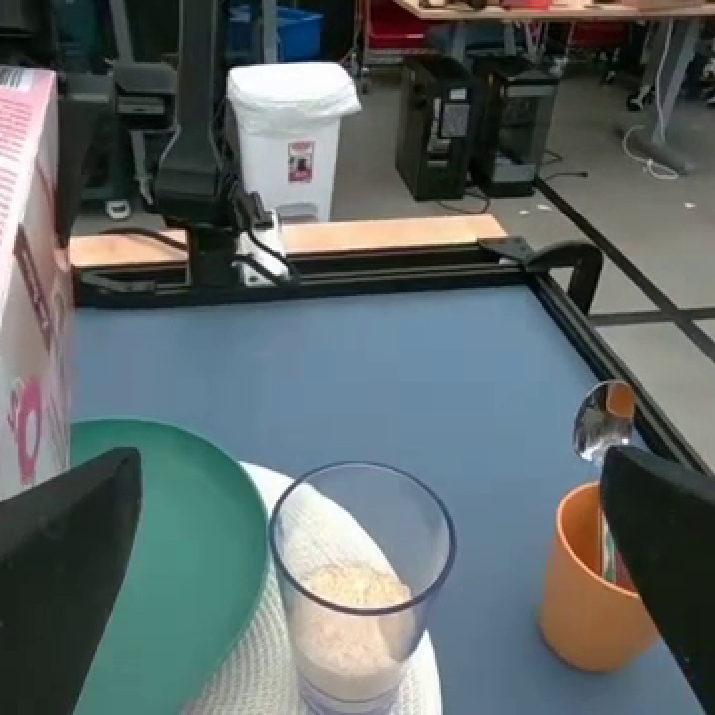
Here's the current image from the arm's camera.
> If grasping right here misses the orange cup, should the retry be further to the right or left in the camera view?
right
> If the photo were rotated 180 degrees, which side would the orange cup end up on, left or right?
left
